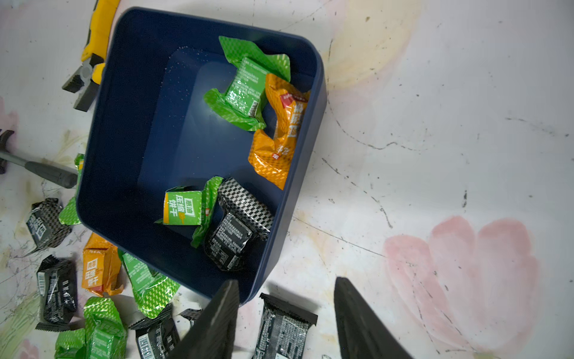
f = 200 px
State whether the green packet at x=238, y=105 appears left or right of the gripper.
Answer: left
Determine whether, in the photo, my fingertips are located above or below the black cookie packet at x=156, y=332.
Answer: above
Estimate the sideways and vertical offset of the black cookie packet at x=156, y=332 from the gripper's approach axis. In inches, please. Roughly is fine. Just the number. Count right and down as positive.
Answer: [-5, 6]
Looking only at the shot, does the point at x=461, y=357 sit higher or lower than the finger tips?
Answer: lower
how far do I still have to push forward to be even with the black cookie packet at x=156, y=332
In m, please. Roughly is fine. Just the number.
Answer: 0.06
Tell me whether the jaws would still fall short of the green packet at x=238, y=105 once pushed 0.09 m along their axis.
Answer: yes
